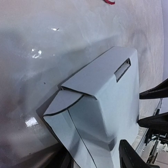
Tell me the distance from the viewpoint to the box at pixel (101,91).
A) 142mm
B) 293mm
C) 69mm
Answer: C)
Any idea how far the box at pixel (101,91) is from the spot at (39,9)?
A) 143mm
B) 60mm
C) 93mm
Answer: B)
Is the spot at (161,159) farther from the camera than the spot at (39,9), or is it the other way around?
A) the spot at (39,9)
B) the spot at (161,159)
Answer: B)
